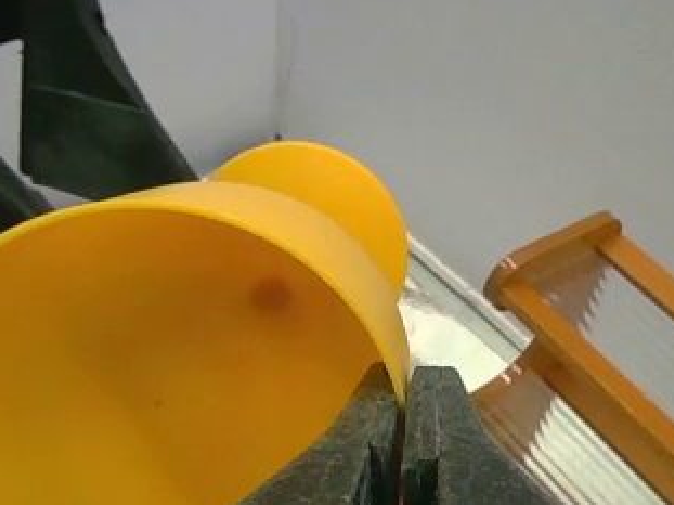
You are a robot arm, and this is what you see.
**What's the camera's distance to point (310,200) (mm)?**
280 millimetres

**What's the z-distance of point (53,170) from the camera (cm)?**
32.8 centimetres

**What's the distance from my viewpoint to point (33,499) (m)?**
0.156 metres

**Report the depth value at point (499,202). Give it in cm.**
82.1 centimetres

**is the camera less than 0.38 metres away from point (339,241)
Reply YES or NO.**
YES

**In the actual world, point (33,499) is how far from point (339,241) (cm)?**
7.0 centimetres

